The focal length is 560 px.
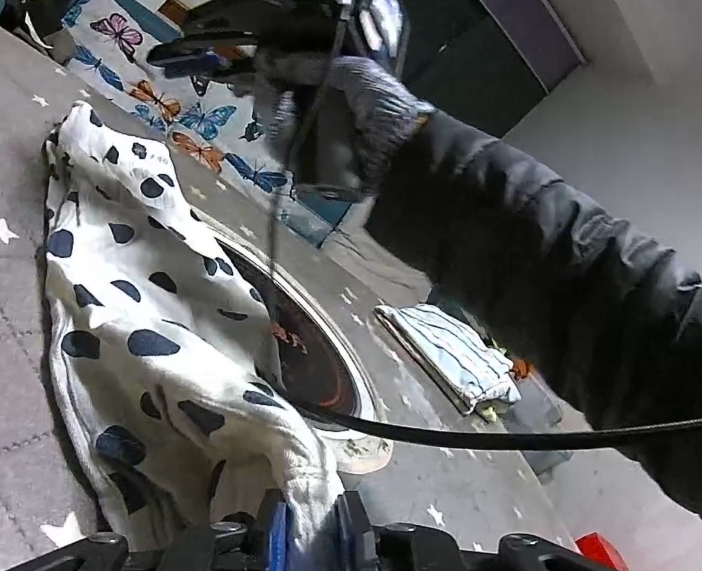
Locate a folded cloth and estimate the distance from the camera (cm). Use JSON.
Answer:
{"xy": [446, 352], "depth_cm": 81.3}

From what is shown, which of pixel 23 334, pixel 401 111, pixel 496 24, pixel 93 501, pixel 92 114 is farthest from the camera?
pixel 496 24

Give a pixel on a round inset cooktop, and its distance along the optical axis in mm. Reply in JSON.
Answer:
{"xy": [316, 359], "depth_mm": 521}

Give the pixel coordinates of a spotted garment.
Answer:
(151, 322)

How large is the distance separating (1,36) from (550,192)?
2.088 feet

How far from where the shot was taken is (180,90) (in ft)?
6.176

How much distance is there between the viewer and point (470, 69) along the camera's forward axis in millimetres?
3173

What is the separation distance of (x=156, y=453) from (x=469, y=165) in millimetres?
219

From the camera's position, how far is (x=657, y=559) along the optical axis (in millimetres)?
1588

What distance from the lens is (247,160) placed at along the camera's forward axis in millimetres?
2073

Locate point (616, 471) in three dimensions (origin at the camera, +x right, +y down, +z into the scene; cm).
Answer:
(105.5, 68.7, 191.0)

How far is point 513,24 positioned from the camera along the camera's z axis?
9.952 ft

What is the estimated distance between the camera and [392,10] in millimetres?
354

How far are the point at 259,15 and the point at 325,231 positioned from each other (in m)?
2.133

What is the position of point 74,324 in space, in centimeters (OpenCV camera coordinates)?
(-13.7, 1.6, 25.2)

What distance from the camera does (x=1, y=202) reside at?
0.982ft

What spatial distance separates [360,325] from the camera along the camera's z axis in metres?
0.729

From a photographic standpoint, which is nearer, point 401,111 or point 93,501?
point 93,501

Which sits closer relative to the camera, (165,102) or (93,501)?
(93,501)

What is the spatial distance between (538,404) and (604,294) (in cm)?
193.7
